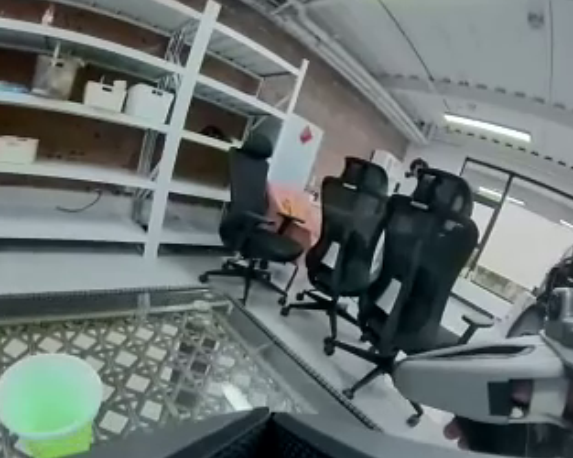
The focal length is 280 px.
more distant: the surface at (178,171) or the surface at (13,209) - The surface at (178,171)
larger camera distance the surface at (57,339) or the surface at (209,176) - The surface at (209,176)
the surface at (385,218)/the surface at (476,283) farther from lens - The surface at (476,283)
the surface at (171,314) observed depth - 0.40 m
